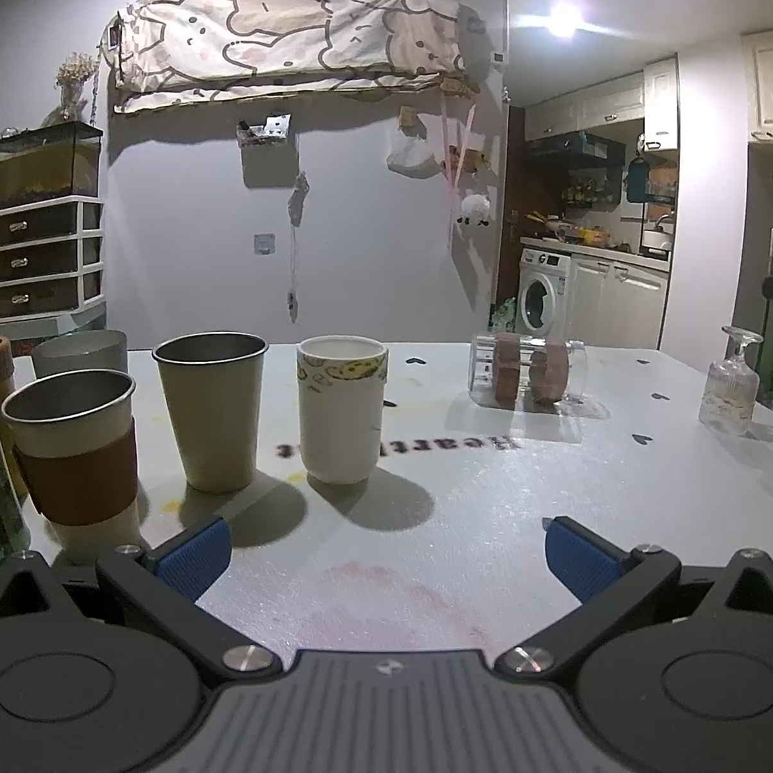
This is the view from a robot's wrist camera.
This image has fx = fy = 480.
**What distance is the white paper cup at (341, 371) from the camera at, in inches? Answer in JSON.**
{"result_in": 11.7}

**Grasp planning: width of the white paper cup at (341, 371), in inches? Answer in JSON.**
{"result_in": 2.2}

**How much length does the white paper cup at (341, 371) have, in inches? Answer in JSON.**
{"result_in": 4.2}

